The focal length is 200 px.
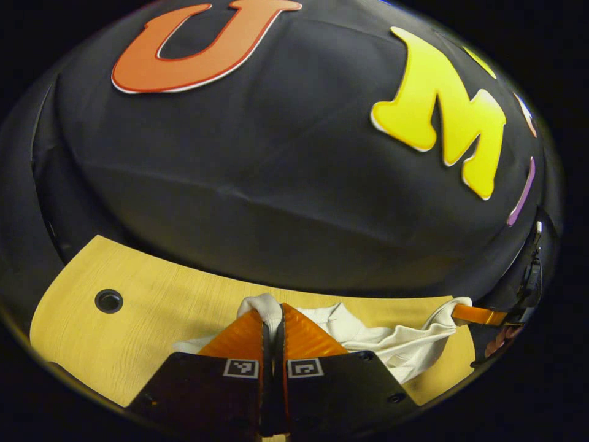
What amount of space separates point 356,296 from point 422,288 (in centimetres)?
20.0

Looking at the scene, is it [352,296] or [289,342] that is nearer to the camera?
[289,342]

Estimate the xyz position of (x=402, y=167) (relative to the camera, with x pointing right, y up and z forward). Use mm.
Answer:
(147, 82, 229)

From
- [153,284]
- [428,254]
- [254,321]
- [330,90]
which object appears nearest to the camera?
[254,321]

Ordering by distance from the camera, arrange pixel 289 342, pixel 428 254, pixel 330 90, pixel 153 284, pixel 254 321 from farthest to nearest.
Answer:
pixel 428 254
pixel 153 284
pixel 330 90
pixel 254 321
pixel 289 342

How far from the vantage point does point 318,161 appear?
0.228 metres

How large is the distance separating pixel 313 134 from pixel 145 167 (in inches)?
9.11

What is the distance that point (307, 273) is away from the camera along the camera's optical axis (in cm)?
33.4

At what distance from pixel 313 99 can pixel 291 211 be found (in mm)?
167

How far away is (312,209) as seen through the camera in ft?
0.865

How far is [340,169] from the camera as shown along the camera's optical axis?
234 mm

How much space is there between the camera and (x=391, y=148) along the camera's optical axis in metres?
0.217

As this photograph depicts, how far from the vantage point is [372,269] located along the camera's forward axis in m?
0.337

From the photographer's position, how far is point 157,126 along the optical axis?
7.09 inches

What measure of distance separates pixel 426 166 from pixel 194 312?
417mm

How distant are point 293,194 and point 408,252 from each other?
0.245 metres

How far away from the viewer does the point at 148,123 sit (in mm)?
174

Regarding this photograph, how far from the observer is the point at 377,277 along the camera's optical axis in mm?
353

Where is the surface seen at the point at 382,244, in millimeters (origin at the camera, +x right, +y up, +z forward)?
(147, -42, 301)

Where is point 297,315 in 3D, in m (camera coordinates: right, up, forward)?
(0.003, -0.072, 0.117)

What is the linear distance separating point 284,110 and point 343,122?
71 millimetres

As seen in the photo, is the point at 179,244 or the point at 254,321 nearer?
the point at 254,321

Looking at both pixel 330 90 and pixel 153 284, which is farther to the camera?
pixel 153 284
